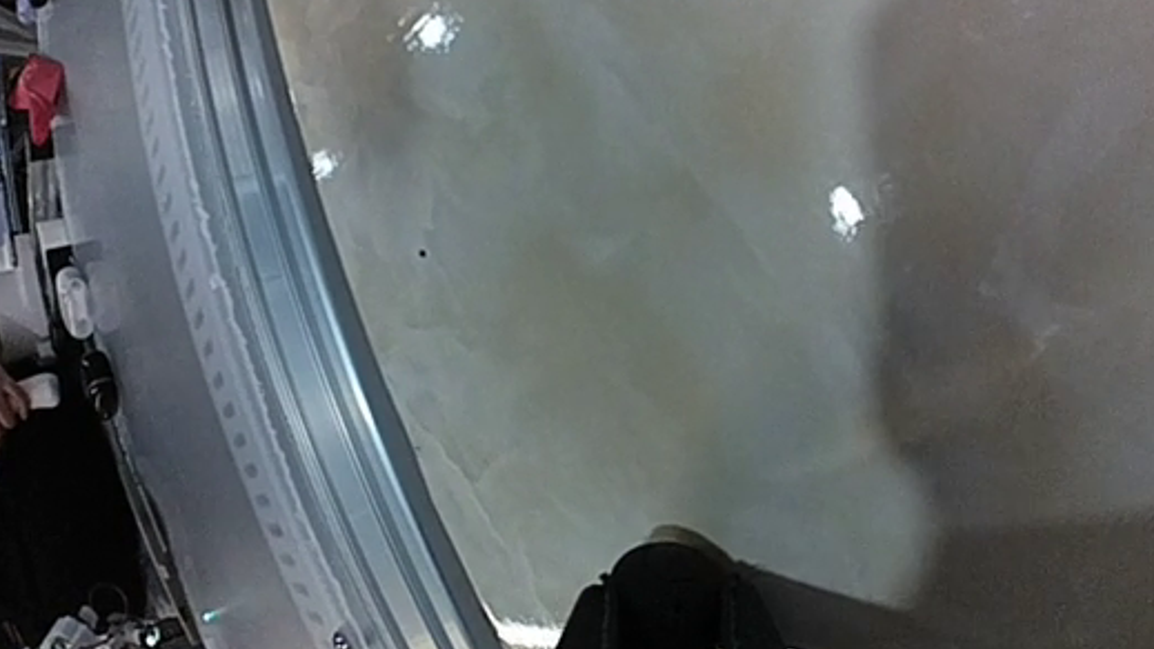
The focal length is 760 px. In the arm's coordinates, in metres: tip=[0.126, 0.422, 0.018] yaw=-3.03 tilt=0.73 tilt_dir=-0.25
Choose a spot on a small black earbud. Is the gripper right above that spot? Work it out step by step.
Small black earbud: at (672, 641)
Where the gripper would land: (668, 616)
Offset right in the picture ≈ 0.003 m
Offset up in the picture ≈ 0.000 m
Picture right, in the arm's axes = (cos(yaw), sin(yaw)) = (cos(-3.03), sin(-3.03)) = (-0.994, -0.111)
Picture up, in the arm's axes = (-sin(yaw), cos(yaw)) = (0.111, -0.994)
Move = offset right × picture right + offset up × picture up = 0.003 × (-0.994, -0.111) + 0.000 × (0.111, -0.994) = (-0.003, 0.000) m
New position = tip + move = (0.126, 0.422) + (-0.003, 0.000) = (0.123, 0.422) m
Length of the move = √((-0.003)² + 0.000²) = 0.003 m
Lined up (within 0.02 m)? 0.003 < 0.02, so yes
